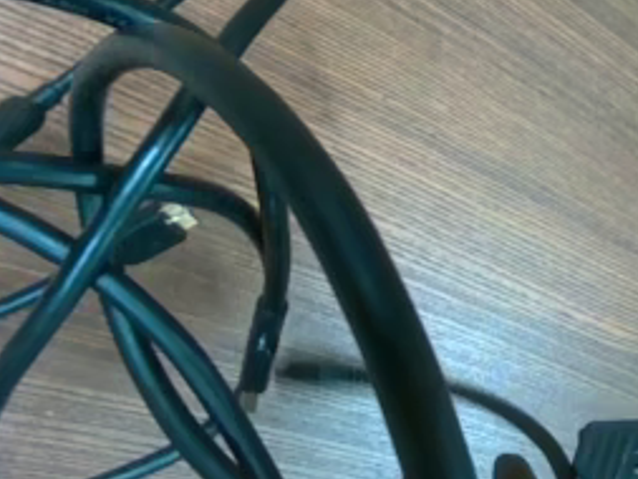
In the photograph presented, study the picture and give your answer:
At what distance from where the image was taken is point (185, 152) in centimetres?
31.2

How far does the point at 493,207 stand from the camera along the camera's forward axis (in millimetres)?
377

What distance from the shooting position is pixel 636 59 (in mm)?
411

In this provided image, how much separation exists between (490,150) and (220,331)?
147mm

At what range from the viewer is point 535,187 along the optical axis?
1.270 ft

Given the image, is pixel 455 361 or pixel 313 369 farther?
pixel 455 361

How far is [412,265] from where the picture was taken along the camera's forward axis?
36.0cm

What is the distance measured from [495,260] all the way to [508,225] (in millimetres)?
18

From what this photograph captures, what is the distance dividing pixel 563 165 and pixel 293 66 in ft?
0.493

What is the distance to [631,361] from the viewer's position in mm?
428

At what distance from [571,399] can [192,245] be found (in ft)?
0.701

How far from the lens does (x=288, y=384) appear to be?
0.339m

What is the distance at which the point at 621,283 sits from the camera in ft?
1.379

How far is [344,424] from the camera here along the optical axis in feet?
1.155

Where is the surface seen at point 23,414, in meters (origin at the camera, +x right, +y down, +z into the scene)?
(-0.096, 0.058, 0.298)

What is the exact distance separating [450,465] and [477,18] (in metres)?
0.323

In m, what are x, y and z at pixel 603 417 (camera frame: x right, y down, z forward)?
(0.152, 0.096, 0.423)

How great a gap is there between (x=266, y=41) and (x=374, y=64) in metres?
0.048

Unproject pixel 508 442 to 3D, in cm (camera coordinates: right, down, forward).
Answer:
(9.2, 9.9, 39.3)
